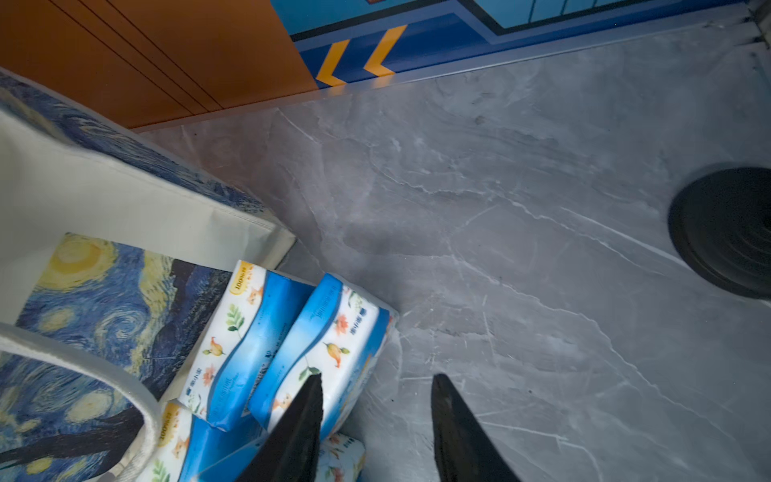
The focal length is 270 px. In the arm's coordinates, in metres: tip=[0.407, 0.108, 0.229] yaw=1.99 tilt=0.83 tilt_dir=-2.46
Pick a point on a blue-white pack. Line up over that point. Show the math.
Blue-white pack: at (263, 300)
Spot straight below the gripper: (432, 354)
Offset right in the picture ≈ -0.149 m
Offset up in the picture ≈ 0.047 m
Picture right, in the arm's axes = (cos(yaw), sin(yaw)) = (cos(1.99), sin(1.99)) = (-0.407, 0.913)
Picture up, in the arm's axes = (-sin(yaw), cos(yaw)) = (-0.913, -0.407)
Move = offset right × picture right + offset up × picture up = -0.149 × (-0.407, 0.913) + 0.047 × (-0.913, -0.407) = (0.018, -0.155) m
New position = tip + move = (0.407, 0.108) + (0.018, -0.155) = (0.425, -0.047) m
Length of the move = √(0.018² + (-0.155)²) = 0.156 m
Lined up to begin with (within 0.02 m)? 0.156 ≥ 0.02, so no
